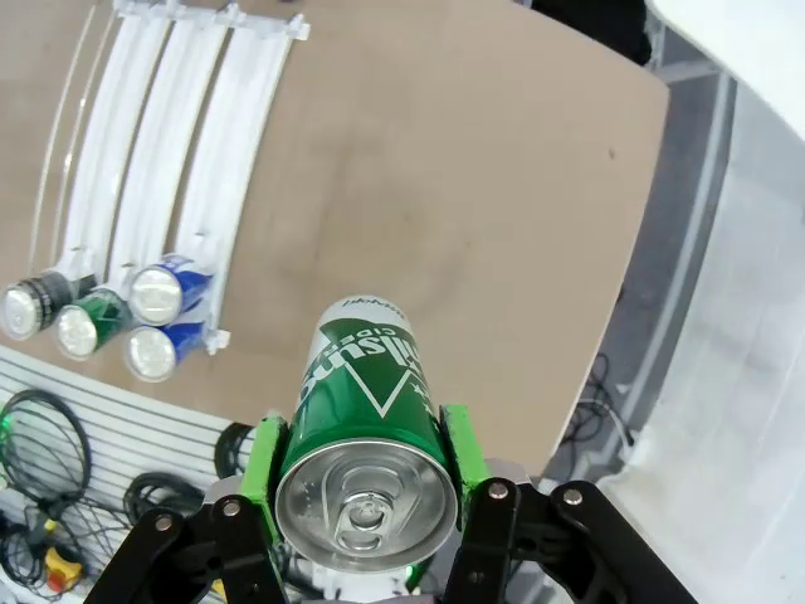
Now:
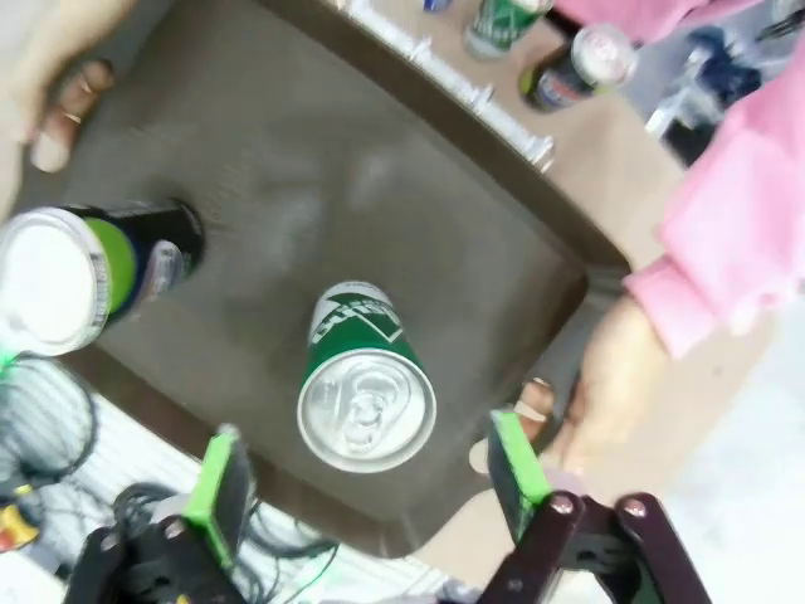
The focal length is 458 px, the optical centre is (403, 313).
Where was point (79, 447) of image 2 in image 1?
[80, 467]
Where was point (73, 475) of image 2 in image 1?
[84, 495]
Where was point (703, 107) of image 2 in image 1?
out of view
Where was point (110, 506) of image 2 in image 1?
[122, 512]
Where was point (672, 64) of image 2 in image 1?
out of view
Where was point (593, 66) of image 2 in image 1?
out of view
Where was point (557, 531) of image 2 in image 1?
on the gripper
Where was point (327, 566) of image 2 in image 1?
hidden
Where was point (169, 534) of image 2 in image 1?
on the gripper
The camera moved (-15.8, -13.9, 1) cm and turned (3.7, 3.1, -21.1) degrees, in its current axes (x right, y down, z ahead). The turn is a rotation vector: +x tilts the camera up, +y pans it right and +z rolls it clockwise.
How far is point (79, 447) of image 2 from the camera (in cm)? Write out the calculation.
Match in image 1: (80, 467)
Lens distortion: too large to triangulate
Depth ≈ 60.1 cm
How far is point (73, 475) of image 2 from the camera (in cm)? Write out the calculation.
Match in image 1: (84, 495)
Lens distortion: too large to triangulate
Depth ≈ 61.4 cm
